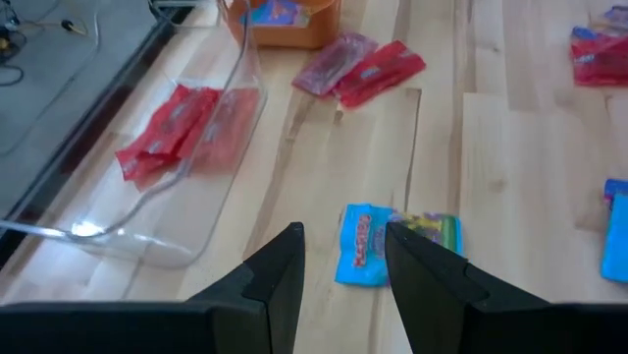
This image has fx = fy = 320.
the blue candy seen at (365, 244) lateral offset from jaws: right: 29 millimetres
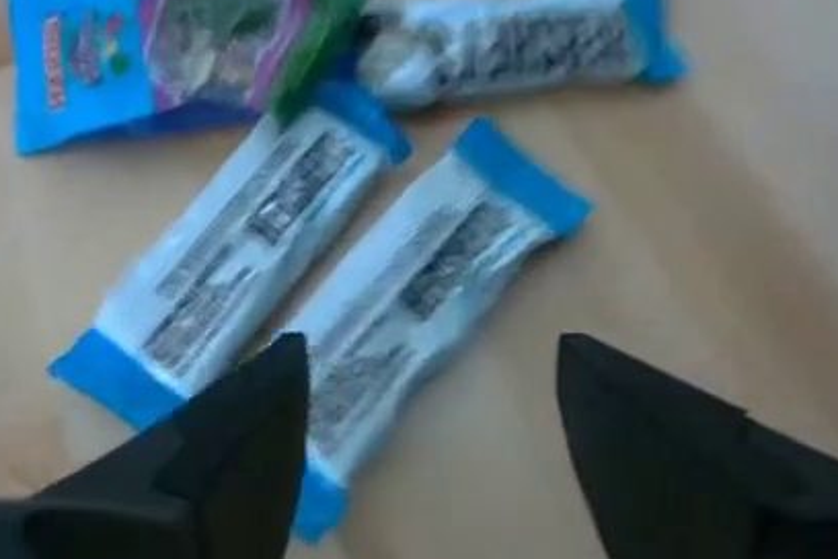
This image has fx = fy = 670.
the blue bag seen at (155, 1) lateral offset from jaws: left: 61 millimetres
